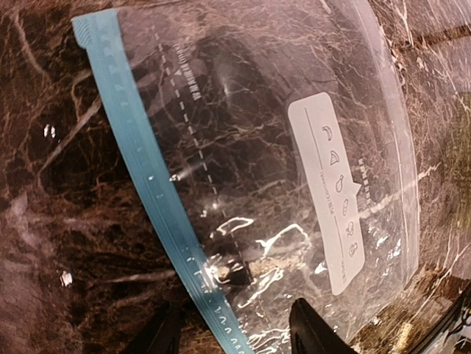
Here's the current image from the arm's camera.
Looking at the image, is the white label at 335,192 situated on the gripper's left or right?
For the white label at 335,192, it's right.
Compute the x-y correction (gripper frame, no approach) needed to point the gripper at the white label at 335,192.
Shift 5.4 cm right and 2.9 cm up.
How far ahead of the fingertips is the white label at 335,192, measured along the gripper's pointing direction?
That'd be 4.9 cm.
